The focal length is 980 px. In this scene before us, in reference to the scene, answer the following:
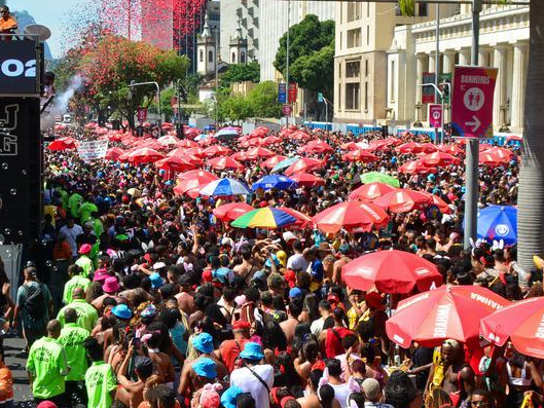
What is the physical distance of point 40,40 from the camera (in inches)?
645

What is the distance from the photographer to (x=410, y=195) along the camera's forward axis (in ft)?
60.3

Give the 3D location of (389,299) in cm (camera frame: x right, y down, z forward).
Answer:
(143, 117, 1205)

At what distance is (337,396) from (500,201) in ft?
51.9

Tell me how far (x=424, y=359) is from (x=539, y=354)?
226 centimetres

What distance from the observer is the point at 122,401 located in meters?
8.76

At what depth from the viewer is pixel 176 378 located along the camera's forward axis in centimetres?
1006

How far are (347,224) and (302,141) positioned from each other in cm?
3460

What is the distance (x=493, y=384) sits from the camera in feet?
29.5

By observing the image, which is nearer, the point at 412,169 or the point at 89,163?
the point at 412,169

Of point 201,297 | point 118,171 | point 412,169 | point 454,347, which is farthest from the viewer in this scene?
point 118,171

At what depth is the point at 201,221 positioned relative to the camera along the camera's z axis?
822 inches

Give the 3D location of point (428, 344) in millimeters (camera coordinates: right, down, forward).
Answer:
(1427, 1290, 9050)

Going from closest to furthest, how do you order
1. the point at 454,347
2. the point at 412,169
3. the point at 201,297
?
the point at 454,347 → the point at 201,297 → the point at 412,169

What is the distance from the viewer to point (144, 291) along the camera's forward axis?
40.0 feet

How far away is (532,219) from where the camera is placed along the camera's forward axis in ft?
51.3

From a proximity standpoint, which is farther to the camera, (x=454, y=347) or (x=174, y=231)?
(x=174, y=231)

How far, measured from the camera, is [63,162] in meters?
39.2

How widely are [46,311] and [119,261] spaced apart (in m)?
1.42

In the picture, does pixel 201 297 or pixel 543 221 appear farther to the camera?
pixel 543 221

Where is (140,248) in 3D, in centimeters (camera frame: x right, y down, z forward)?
(-236, 79, 1738)

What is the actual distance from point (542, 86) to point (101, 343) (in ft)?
28.9

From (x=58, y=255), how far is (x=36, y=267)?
29.3 inches
